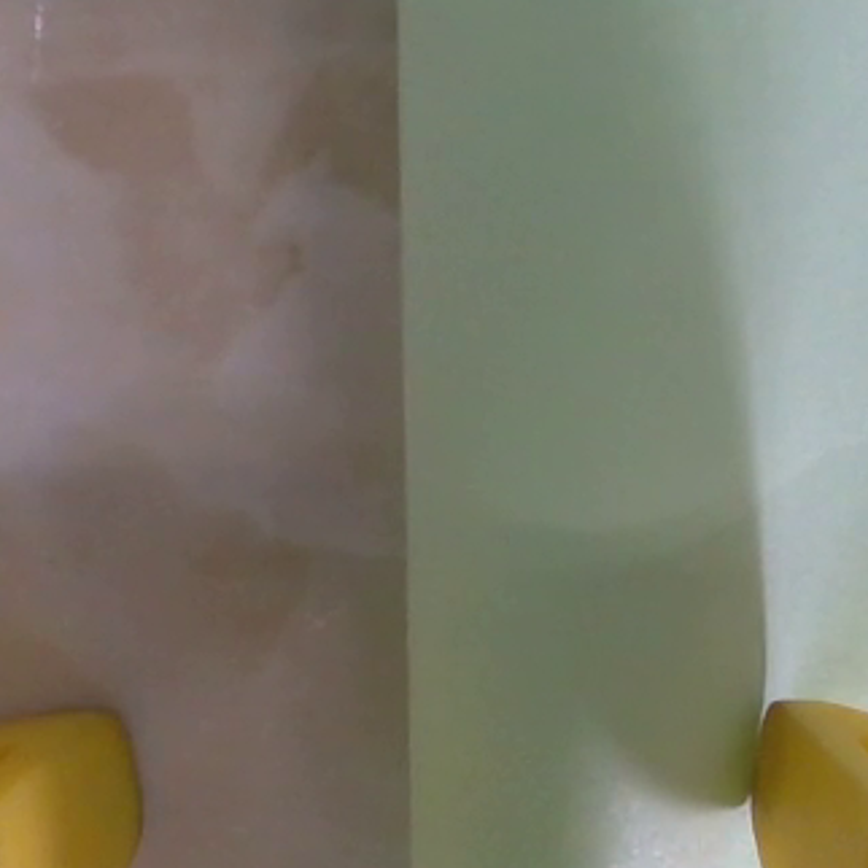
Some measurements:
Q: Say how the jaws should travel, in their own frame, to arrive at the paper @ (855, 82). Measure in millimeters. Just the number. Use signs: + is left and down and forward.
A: [-34, -55, 19]
